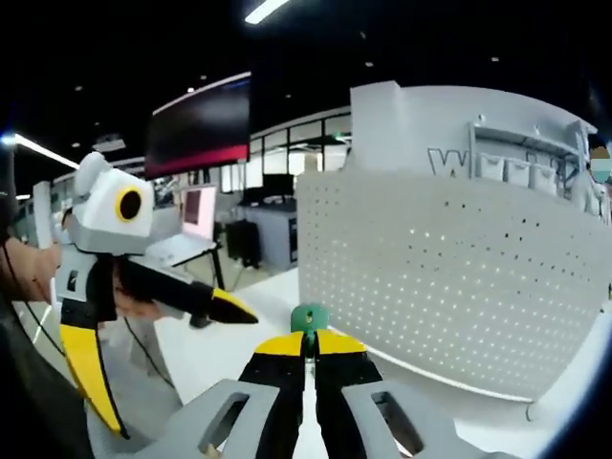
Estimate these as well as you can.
Estimate the distance between the camera and the spot at (314, 151). Answer in centimetres.
Approx. 402 cm.

If you measured straight from the spot at (431, 211) to the spot at (193, 381) with a ruler, what would you get, in centimetres?
Approx. 53 cm.

For my depth test, please say which of the spot at (429, 170) and the spot at (431, 211) is the farther object.
The spot at (429, 170).

camera to the spot at (193, 381) distance pls
Answer in centimetres.
Approx. 28 cm.

Please tell me the depth of the spot at (396, 188) as seen from the camera. Answer in centimetres.
Approx. 30 cm.

